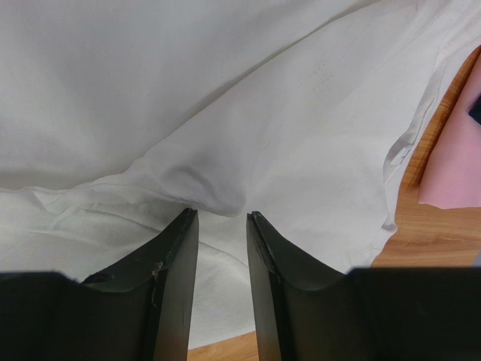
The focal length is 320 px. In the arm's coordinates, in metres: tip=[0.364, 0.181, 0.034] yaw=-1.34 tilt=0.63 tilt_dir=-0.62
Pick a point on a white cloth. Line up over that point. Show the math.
White cloth: at (231, 108)
Spot straight below the gripper: (215, 210)
Offset right in the image ≈ 0.010 m
Offset up in the image ≈ 0.047 m
Image right, in the arm's axes = (cos(yaw), sin(yaw)) = (cos(-1.34), sin(-1.34)) = (0.229, -0.973)
Image up, in the arm's axes = (-sin(yaw), cos(yaw)) = (0.973, 0.229)
Move = offset right * image right + offset up * image up = 0.010 * (0.229, -0.973) + 0.047 * (0.973, 0.229) = (0.048, 0.001) m
Goal = tip + move = (0.364, 0.181) + (0.048, 0.001) = (0.412, 0.182) m
Length of the move = sqrt(0.048^2 + 0.001^2) = 0.048 m
Lined up before the move (within 0.02 m)? 0.048 >= 0.02, so no
